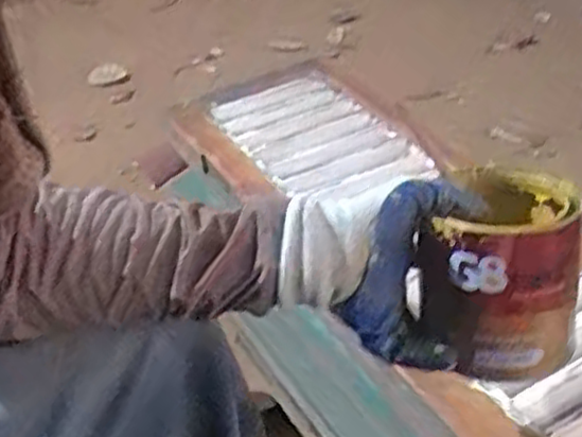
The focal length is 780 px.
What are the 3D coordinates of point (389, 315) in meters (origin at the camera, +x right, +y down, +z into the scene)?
(0.065, 0.064, 0.517)

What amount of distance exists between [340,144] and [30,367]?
1.852 ft

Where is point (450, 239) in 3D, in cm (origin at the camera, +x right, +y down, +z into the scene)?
(10.3, 1.3, 50.5)

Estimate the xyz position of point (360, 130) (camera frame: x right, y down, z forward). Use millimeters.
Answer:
(88, -110, 978)

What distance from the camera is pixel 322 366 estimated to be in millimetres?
865

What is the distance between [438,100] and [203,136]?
86.4cm

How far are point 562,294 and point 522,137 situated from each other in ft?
3.34

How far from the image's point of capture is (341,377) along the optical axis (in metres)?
0.84

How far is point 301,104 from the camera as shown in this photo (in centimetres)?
103.7

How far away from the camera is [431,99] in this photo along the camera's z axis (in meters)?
1.74

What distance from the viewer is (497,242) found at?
48.8cm

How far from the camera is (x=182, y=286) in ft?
1.56

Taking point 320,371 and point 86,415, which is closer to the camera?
point 86,415

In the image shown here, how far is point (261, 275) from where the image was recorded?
0.48 meters

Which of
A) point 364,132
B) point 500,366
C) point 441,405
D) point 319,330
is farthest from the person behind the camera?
point 364,132

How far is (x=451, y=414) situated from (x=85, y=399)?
0.32 metres

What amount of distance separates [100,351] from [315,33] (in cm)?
155.9

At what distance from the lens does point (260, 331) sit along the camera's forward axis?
96.5 cm

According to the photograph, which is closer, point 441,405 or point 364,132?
point 441,405

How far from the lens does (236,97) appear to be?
106.2cm

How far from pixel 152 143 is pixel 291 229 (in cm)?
66.3

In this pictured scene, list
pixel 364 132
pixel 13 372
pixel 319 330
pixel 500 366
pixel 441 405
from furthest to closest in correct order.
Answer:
1. pixel 364 132
2. pixel 319 330
3. pixel 441 405
4. pixel 500 366
5. pixel 13 372
